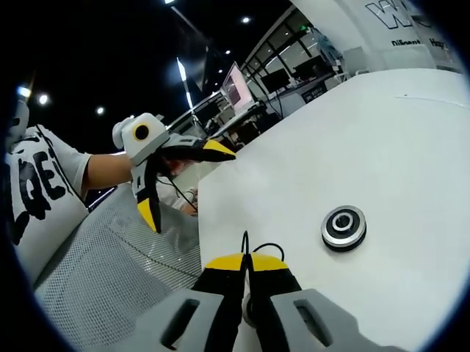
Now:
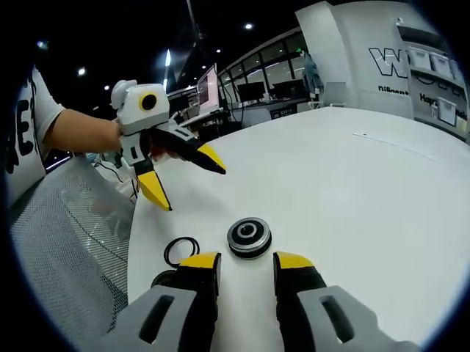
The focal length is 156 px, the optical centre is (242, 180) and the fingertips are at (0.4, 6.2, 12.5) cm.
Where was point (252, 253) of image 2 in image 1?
[350, 245]
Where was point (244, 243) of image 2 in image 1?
[341, 237]
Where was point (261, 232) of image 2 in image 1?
[357, 222]
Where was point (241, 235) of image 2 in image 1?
[337, 227]
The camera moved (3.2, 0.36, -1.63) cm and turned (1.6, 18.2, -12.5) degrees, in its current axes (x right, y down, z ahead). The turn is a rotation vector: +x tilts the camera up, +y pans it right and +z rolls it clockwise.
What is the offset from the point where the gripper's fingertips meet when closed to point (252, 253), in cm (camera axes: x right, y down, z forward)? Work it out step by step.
Match in image 1: (350, 245)
Lens distortion: too large to triangulate
Estimated depth: about 13.4 cm
Right of the camera: about 0.9 cm
Down from the camera: about 6.9 cm
Offset = (right, down, depth) - fingertips = (0.9, 6.9, 13.4) - (0.4, 6.2, 12.5) = (0.5, 0.7, 0.9) cm
Between the fingers? maybe
